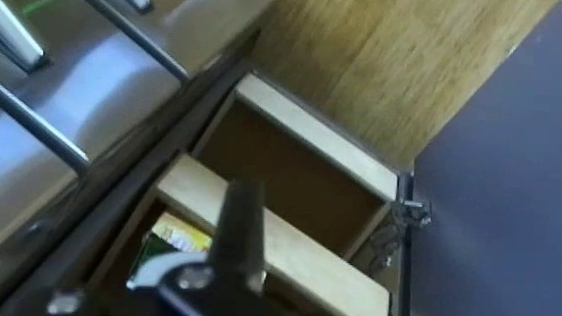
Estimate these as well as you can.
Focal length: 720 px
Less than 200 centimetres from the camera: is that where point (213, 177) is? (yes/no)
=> Yes.
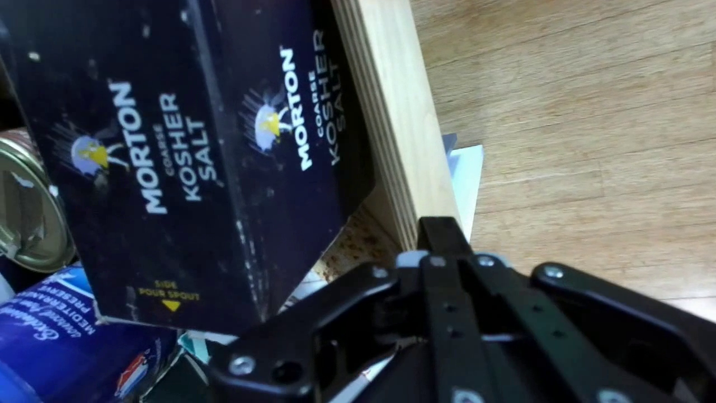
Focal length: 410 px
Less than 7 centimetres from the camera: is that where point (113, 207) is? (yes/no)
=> No.
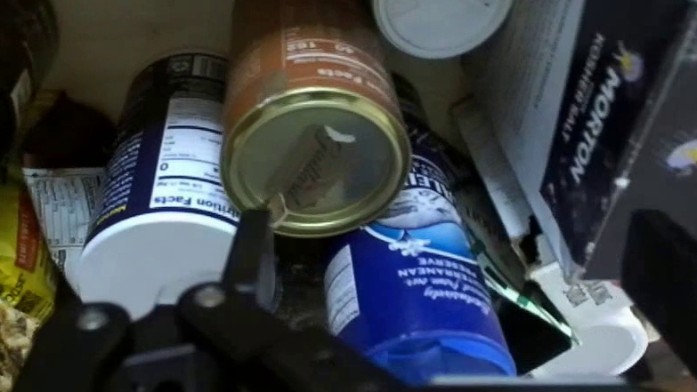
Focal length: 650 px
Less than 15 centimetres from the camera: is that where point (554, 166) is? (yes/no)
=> No.
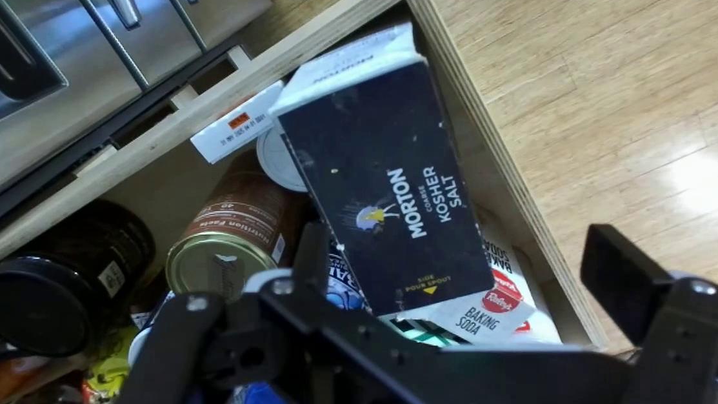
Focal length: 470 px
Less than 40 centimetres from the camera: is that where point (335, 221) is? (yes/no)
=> Yes.
